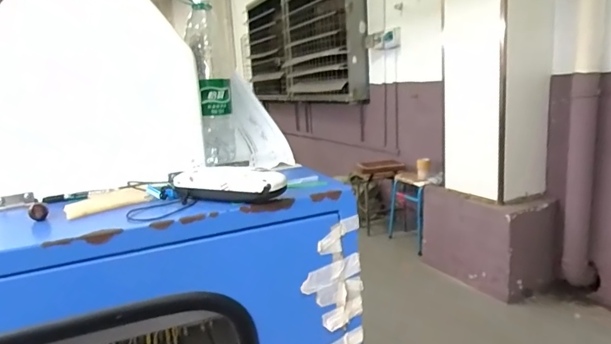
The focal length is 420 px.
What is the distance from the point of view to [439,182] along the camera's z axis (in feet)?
9.366

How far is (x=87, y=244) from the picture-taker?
46.1 cm

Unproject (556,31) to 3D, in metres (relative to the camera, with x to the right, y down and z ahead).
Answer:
(1.365, -0.766, 2.353)

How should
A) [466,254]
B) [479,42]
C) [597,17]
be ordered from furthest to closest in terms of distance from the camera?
[466,254], [479,42], [597,17]

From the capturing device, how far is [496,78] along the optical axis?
238.7 centimetres

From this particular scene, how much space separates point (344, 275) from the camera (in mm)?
595

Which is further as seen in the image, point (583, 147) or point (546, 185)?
point (546, 185)

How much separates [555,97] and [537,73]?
0.562 ft

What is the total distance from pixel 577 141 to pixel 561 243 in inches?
23.83

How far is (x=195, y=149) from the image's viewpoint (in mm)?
676

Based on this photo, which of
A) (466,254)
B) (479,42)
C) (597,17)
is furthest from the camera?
(466,254)

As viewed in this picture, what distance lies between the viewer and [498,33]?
7.597ft

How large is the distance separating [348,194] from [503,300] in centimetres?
226.5

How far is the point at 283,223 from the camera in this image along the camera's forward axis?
54.7 cm

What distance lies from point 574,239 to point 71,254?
2.687 metres

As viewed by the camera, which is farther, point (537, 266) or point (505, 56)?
point (537, 266)

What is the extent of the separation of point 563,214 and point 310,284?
2.403 metres

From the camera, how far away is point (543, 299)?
2.538 m

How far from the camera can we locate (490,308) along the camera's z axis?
2454mm

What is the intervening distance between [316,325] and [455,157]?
234.6 cm

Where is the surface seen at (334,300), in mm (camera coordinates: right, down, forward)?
(39, 178, 594)

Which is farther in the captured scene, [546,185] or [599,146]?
[546,185]

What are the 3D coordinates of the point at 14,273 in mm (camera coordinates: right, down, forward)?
(-310, 109, 436)
